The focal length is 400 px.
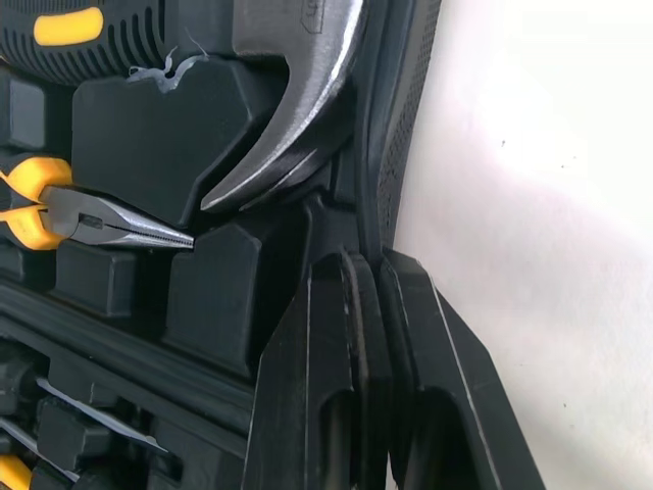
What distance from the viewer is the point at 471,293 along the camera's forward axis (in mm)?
101

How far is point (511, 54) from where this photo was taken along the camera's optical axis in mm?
98

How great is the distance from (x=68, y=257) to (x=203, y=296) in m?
0.064

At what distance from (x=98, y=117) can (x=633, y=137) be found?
0.145 meters

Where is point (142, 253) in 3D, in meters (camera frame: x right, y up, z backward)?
(-0.059, -0.002, -0.128)

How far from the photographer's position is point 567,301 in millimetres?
91

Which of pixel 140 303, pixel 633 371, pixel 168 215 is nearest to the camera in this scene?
pixel 633 371

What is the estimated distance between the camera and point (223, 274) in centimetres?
10.1

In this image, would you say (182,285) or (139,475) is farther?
(139,475)

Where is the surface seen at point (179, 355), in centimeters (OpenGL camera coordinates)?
(-4.0, -3.0, -10.9)

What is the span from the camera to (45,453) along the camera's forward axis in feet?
0.483

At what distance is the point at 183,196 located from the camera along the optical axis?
0.346ft

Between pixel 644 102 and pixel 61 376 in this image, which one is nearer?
pixel 644 102

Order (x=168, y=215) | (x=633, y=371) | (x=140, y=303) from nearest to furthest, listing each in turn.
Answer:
(x=633, y=371) → (x=168, y=215) → (x=140, y=303)

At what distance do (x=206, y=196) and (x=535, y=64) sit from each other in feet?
0.287

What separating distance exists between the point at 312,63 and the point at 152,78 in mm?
56

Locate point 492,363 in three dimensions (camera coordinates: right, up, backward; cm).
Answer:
(2.6, -1.8, -6.1)

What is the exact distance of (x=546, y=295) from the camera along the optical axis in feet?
0.306

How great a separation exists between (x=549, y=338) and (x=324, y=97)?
0.247 feet

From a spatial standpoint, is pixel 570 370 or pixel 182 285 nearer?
pixel 570 370

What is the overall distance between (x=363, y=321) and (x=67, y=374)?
123mm

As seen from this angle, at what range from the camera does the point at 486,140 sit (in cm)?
10.0

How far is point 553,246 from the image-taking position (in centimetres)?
9.3
